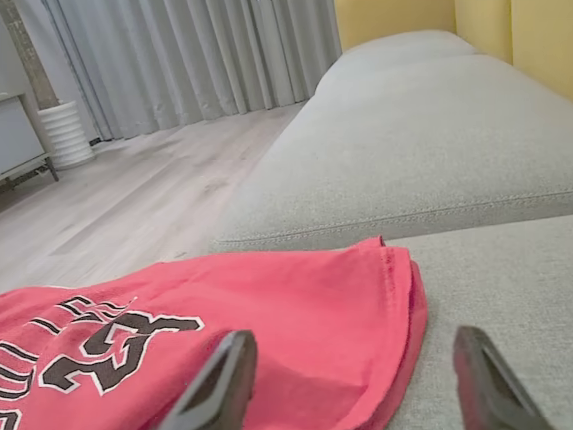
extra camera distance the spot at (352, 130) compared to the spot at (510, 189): 27.4 centimetres
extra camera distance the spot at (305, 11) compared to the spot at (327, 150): 276.0 centimetres
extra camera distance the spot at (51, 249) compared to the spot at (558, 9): 90.8 centimetres
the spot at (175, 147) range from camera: 317.4 centimetres
